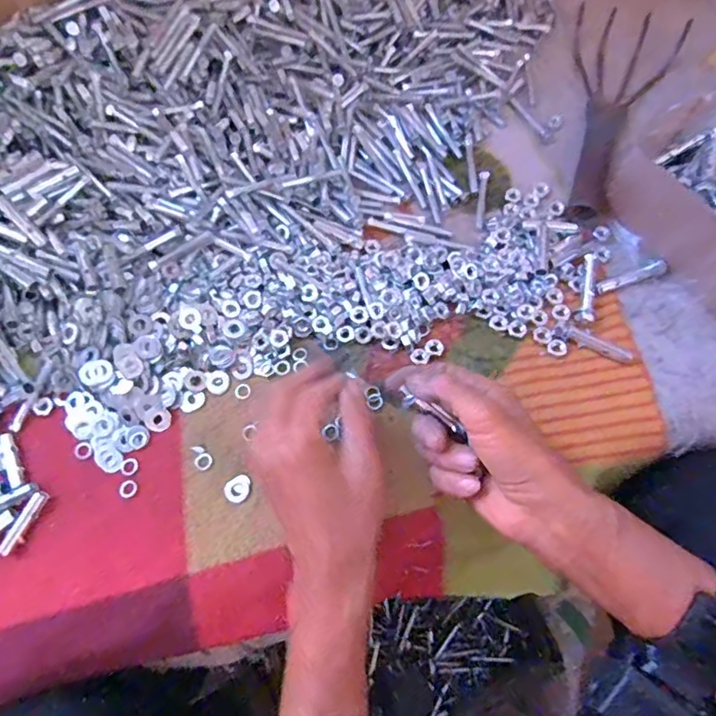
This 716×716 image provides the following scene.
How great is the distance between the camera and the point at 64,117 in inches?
18.21

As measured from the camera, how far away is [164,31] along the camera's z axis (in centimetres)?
46.7

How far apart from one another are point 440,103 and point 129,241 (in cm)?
29.0

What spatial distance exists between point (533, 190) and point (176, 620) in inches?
16.58

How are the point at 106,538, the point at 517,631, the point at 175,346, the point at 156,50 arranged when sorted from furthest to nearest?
the point at 517,631, the point at 156,50, the point at 175,346, the point at 106,538

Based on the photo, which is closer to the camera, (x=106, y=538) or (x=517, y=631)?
(x=106, y=538)

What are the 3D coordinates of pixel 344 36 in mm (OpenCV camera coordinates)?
(-12, -291, 497)

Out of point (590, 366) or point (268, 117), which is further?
point (268, 117)

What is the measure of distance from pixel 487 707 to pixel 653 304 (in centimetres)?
45.3

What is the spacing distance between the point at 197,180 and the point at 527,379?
0.301 metres

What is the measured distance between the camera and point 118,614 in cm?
35.8

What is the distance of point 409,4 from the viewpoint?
500 millimetres

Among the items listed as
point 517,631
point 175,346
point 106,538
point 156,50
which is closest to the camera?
point 106,538

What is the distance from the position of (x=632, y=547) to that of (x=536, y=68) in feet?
1.415

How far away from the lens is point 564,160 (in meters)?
0.468

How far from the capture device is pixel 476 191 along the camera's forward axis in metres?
0.460

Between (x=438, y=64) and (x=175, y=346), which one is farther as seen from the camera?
(x=438, y=64)

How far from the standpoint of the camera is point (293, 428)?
30.2cm

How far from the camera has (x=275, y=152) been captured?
45.2 cm

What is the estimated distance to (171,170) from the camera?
0.444m

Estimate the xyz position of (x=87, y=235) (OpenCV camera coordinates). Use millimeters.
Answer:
(-216, -98, 438)

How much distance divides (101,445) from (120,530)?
0.063 m

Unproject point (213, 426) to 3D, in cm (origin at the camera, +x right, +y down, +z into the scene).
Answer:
(-10.5, 5.0, 39.8)
